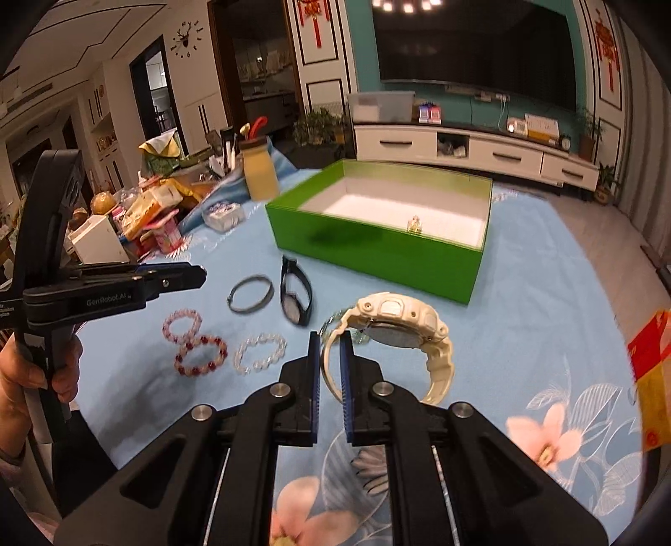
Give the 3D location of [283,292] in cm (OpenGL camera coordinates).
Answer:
(-5.1, -2.0, -26.8)

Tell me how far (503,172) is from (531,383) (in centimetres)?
188.2

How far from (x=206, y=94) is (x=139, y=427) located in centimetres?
307.8

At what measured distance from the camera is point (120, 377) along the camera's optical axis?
21.7 cm

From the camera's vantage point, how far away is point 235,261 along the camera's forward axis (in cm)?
37.0

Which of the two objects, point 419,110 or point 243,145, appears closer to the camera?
point 243,145

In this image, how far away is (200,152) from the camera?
0.62m

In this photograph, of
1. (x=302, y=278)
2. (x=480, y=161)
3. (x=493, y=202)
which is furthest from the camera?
(x=480, y=161)

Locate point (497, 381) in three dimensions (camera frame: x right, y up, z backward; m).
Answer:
(0.145, -0.094, -0.177)

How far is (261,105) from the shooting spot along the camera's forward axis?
9.178 feet

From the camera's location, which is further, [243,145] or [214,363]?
[243,145]

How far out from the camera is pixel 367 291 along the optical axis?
0.29 meters

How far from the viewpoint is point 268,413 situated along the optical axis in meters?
0.07

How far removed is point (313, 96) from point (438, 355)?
2.35 metres

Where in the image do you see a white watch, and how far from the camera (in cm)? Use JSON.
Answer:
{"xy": [394, 323], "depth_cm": 10.9}

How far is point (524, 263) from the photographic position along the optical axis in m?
0.28

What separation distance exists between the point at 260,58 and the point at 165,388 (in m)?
4.62

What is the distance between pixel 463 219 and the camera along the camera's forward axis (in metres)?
0.38
